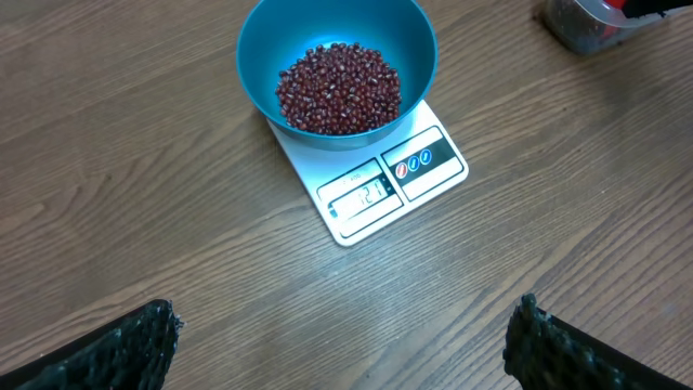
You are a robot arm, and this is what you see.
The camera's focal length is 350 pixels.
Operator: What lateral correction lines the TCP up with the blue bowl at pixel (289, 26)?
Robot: Left: 2.3 inches
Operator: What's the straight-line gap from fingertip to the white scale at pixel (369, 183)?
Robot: 10.1 inches
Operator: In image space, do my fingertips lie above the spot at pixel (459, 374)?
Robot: Yes
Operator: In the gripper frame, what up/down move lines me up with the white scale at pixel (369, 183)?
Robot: Down: 2.7 inches
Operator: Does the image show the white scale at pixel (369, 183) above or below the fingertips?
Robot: Above
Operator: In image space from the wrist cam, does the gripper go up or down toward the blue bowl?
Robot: Up
